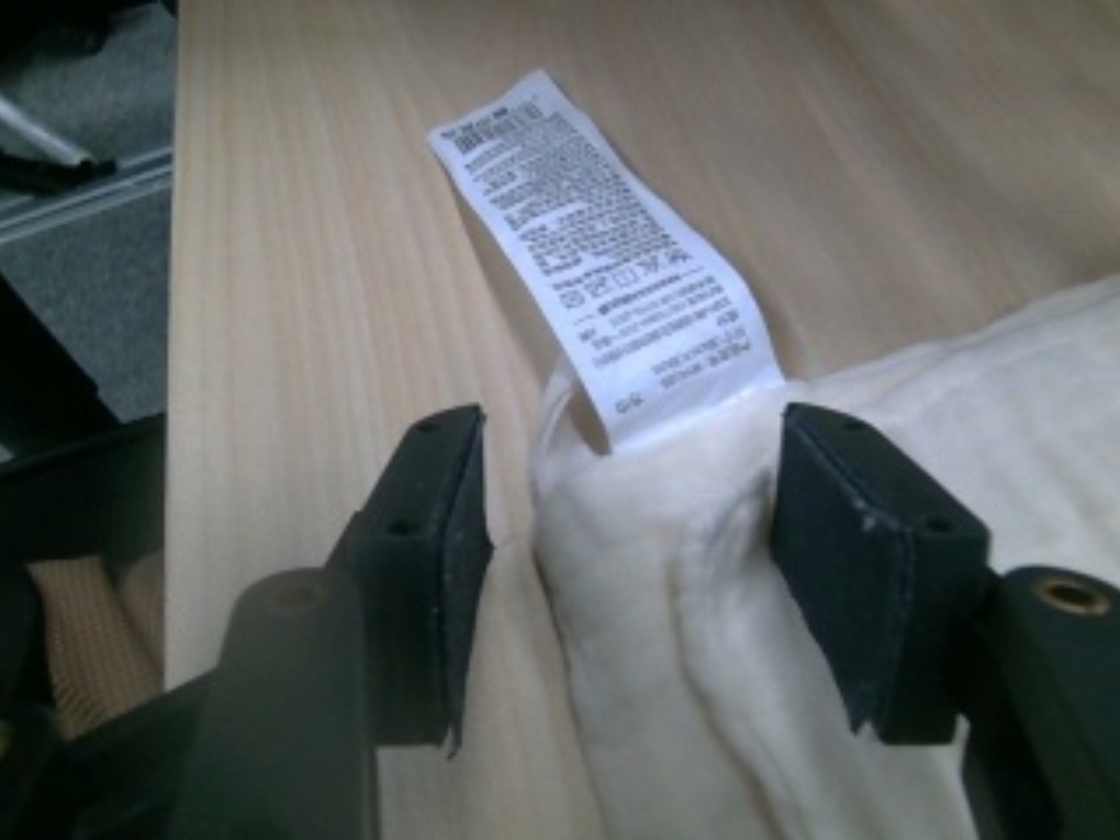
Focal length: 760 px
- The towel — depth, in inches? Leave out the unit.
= 4.4
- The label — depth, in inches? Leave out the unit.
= 5.6
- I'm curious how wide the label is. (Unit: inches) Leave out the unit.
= 1.2
